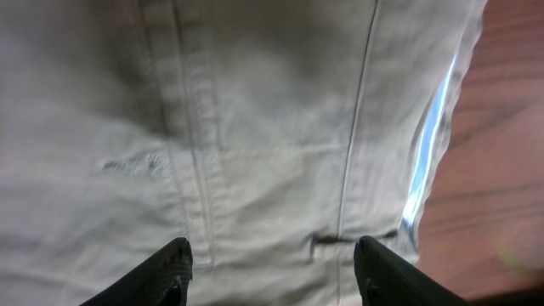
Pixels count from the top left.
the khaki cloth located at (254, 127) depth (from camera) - 14.3 cm
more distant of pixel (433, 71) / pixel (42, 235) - pixel (42, 235)
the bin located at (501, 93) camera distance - not in this picture
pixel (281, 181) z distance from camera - 16.1 cm
